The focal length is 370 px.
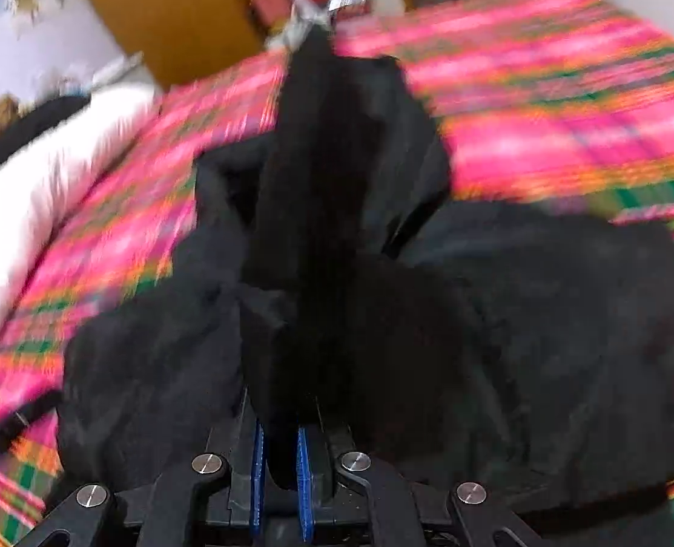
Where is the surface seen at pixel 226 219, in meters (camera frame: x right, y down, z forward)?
(-0.105, -0.052, 0.343)

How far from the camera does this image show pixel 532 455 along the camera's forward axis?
160 mm

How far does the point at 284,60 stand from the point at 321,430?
1.026 m

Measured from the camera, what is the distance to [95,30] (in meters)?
1.549

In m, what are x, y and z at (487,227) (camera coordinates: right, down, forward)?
(0.111, -0.034, 0.256)

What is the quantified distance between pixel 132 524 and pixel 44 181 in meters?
0.865

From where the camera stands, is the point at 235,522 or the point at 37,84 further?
the point at 37,84

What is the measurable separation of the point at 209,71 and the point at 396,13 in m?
1.335

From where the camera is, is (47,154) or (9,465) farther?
(47,154)

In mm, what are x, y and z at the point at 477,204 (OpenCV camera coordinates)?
(111, -54, 272)

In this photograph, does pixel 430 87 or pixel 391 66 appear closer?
pixel 391 66

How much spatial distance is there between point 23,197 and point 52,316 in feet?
1.099

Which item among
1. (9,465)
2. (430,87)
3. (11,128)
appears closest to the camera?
(9,465)

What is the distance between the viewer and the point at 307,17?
1896 mm

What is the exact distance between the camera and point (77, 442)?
0.792 feet

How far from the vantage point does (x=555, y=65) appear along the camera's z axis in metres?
0.457

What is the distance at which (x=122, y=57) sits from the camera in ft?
5.838

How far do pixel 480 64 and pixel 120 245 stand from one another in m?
0.670

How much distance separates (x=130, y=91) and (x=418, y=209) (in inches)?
39.75

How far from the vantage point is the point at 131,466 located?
0.219m

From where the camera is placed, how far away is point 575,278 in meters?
0.210

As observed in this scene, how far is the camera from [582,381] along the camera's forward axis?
171 mm

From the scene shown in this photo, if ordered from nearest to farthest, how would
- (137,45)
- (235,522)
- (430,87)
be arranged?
(235,522)
(430,87)
(137,45)
